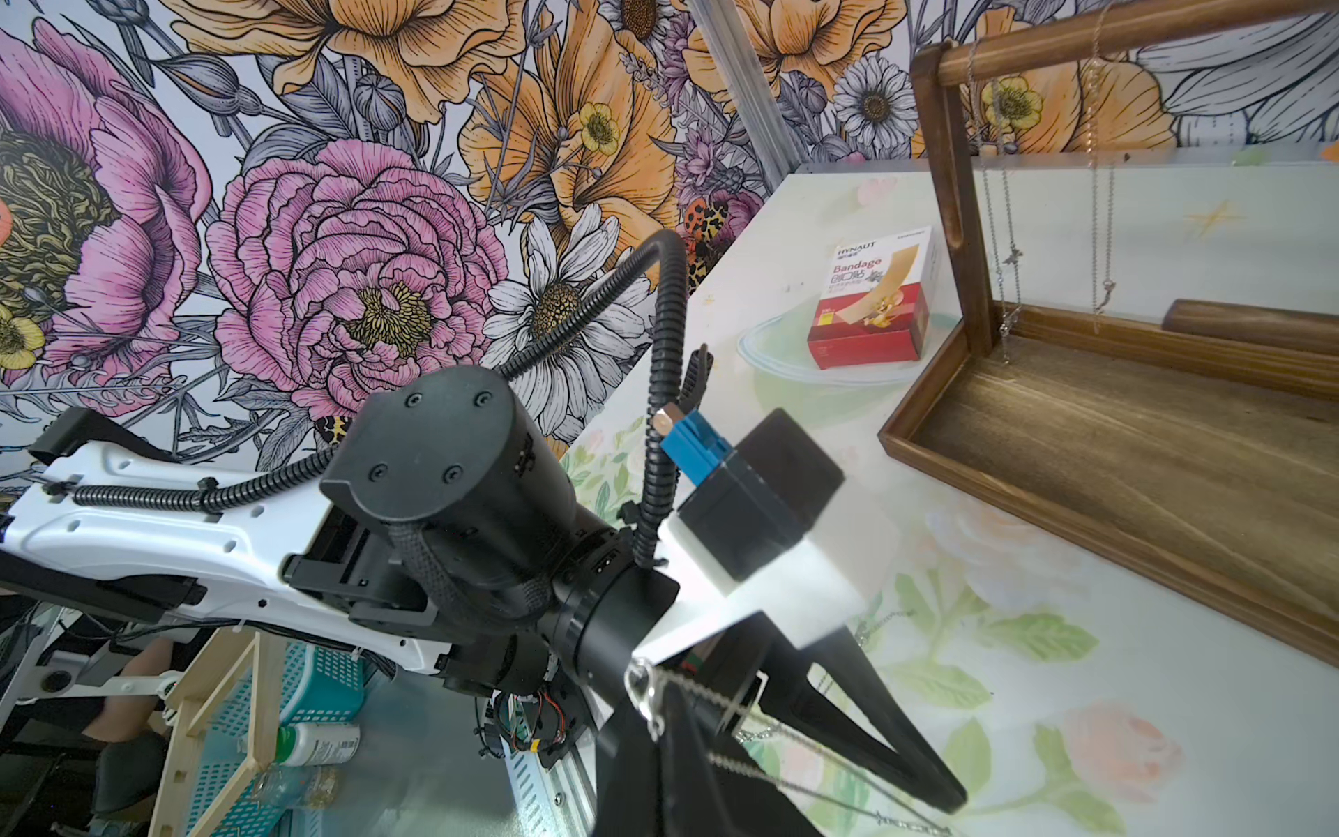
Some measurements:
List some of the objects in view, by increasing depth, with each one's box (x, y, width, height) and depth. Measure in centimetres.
1. silver chain necklace: [1084, 0, 32, 333], 44.0 cm
2. red bandage box: [808, 227, 132, 142], 47.6 cm
3. white bottle: [275, 723, 86, 43], 64.2 cm
4. wooden jewelry stand: [149, 628, 139, 209], 80.7 cm

